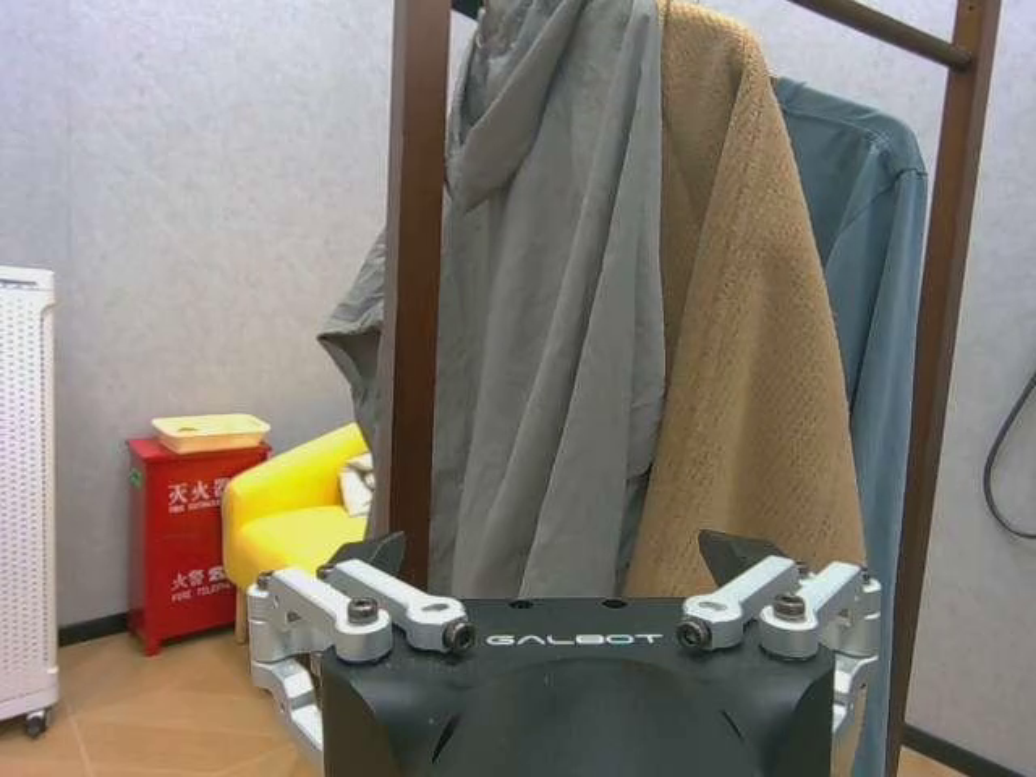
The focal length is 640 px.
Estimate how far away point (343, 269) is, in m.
2.27
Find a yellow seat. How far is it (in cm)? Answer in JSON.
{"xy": [285, 518], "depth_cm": 166.0}
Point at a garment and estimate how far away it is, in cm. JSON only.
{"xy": [515, 157], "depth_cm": 39.4}
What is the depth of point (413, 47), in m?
0.42
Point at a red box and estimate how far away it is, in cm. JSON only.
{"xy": [182, 591], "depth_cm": 168.6}
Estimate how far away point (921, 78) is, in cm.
155.9
